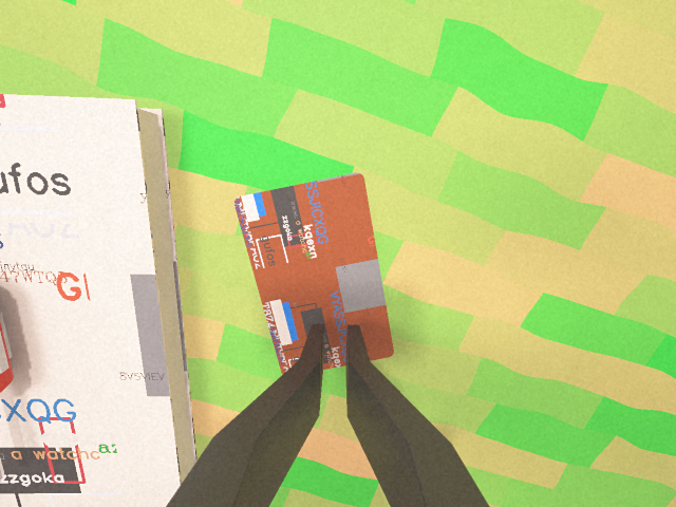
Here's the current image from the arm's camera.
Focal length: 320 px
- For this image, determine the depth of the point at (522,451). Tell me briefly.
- Looks like 16.9 cm.
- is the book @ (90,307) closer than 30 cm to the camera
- yes
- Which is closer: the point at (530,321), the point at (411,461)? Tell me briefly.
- The point at (411,461) is nearer.
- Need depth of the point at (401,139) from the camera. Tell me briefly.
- Estimated at 12.7 cm.
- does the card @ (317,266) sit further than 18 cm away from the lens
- no
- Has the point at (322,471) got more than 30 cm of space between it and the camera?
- no
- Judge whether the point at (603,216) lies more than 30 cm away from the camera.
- no
